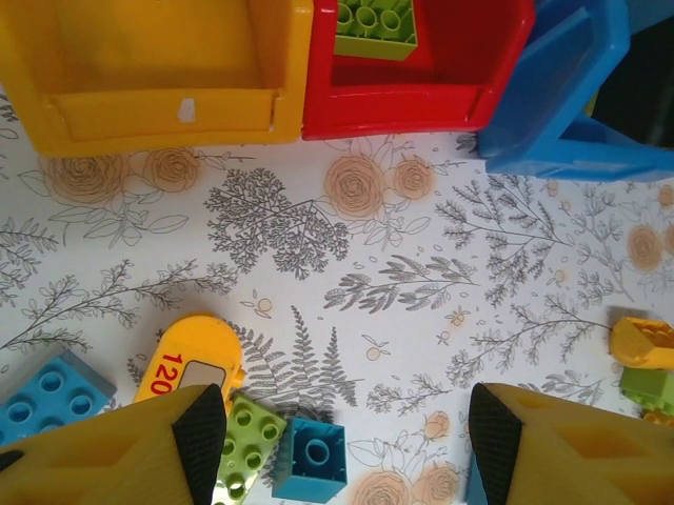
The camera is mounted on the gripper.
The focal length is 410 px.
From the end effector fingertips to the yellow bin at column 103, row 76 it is two hundred thirteen millimetres.
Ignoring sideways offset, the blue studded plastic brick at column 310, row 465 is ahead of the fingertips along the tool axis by seventy-three millimetres.
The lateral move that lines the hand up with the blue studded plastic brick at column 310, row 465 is eighteen millimetres left.
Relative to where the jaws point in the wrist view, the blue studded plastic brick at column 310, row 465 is one hundred twenty millimetres down.
